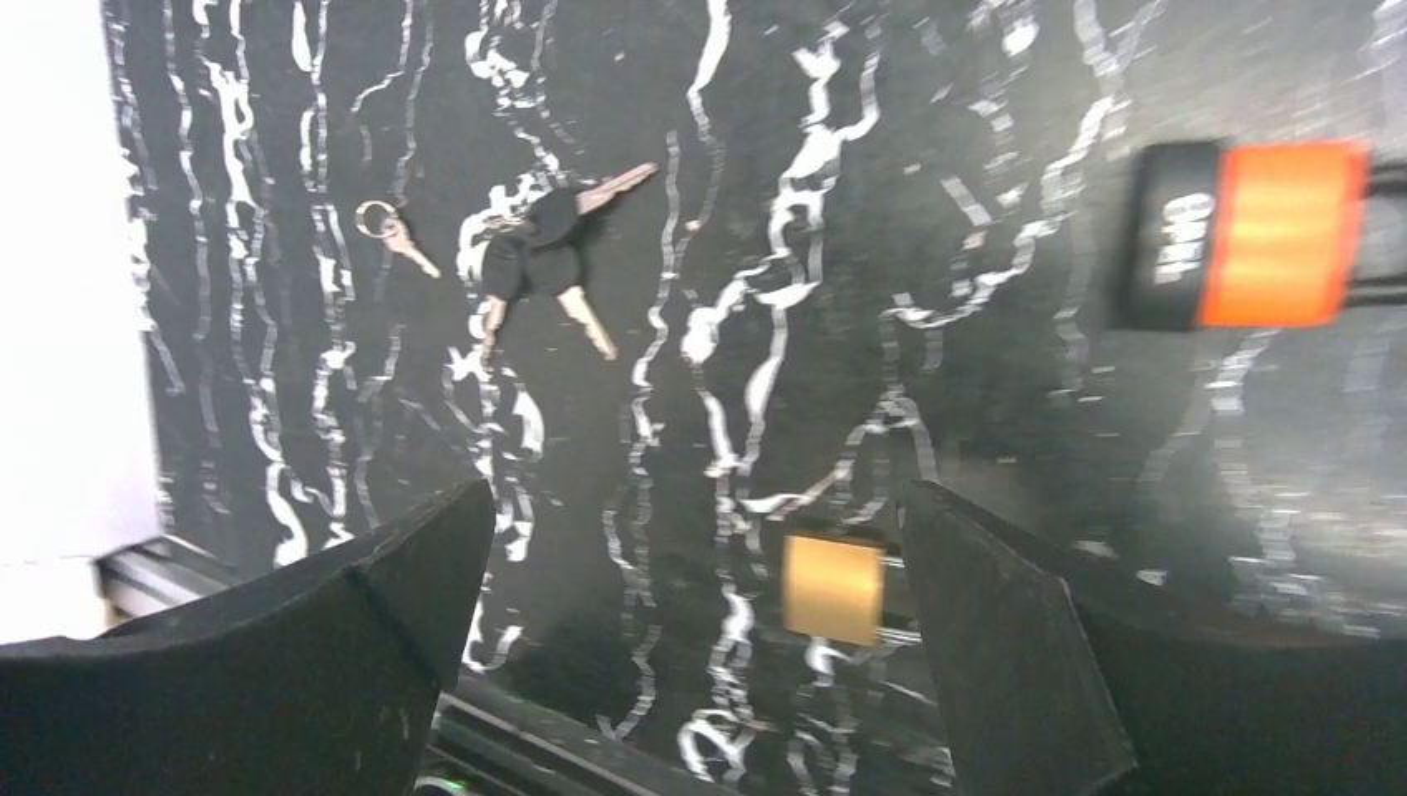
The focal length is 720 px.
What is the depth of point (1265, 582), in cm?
19.7
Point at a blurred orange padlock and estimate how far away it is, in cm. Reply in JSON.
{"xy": [1261, 231], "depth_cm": 16.4}
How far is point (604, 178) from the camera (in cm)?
26.0
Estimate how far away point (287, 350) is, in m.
0.36
